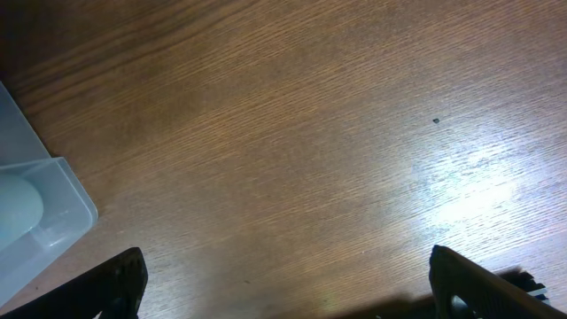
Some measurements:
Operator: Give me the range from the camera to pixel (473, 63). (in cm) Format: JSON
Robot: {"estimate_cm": 23.1}
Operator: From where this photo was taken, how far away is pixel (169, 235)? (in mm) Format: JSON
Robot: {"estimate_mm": 285}
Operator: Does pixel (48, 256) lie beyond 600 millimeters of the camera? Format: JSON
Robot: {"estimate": false}
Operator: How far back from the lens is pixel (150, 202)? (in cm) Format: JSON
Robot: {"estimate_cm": 27.7}
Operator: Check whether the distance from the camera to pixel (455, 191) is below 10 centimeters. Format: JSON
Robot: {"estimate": false}
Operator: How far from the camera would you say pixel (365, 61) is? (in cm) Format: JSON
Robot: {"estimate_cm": 23.6}
